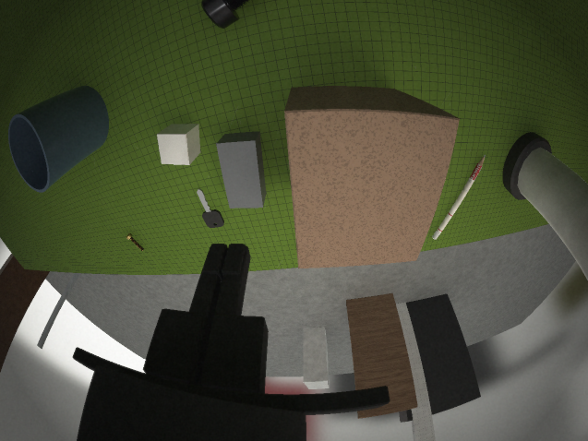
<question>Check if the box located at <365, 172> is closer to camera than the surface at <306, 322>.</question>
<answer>Yes.</answer>
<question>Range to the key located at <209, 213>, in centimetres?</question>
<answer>That's 24.6 centimetres.</answer>
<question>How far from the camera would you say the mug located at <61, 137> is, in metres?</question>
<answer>Around 0.116 metres.</answer>
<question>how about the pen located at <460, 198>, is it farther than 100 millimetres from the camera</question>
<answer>Yes.</answer>
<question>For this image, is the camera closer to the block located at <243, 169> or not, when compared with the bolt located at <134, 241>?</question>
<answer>Yes.</answer>
